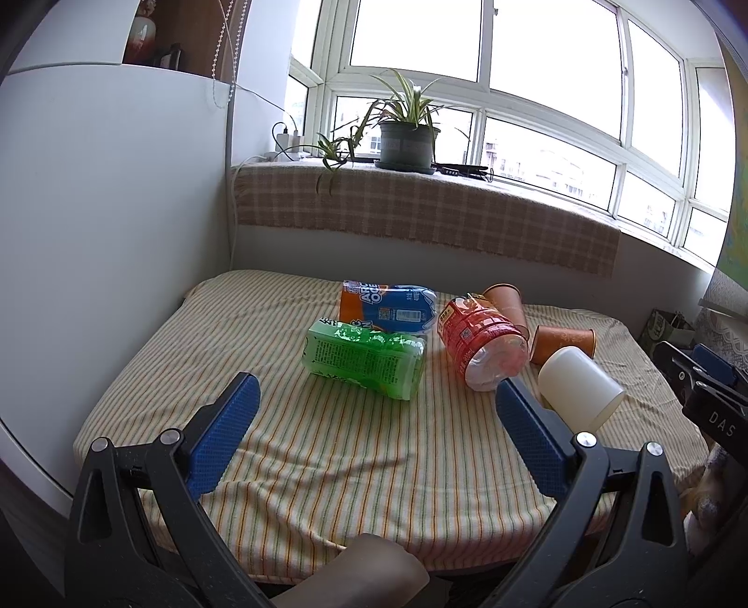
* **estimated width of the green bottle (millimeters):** 56
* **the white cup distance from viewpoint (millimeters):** 233
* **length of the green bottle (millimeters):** 118
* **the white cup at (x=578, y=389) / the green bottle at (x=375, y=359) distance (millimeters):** 215
